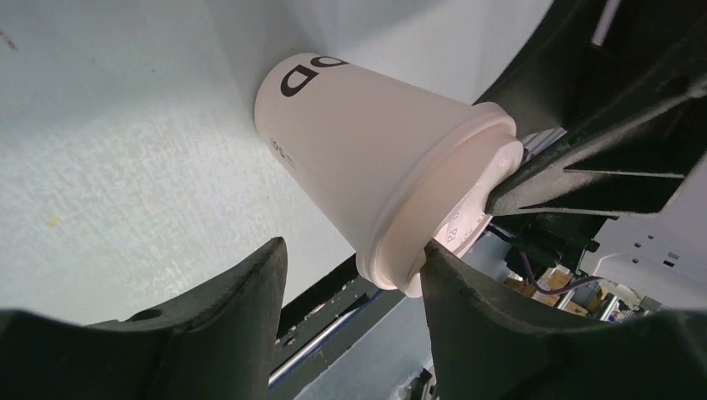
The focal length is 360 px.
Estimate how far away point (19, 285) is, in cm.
15.6
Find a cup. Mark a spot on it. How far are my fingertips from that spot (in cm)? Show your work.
Where the fingertips would meet: pixel (351, 244), depth ≈ 14.9 cm
Cup: pixel (396, 154), depth ≈ 12.4 cm
Ahead = object depth − fingertip depth = 12.4 − 14.9 = -2.5 cm
Right of the fingertips ≈ 1.6 cm
Down from the fingertips ≈ -3.4 cm
Total distance = √(ahead² + right² + down²) = √((-2.5)² + 1.6² + (-3.4)²) = 4.5 cm
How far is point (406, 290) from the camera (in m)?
0.14
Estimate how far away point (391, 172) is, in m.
0.12
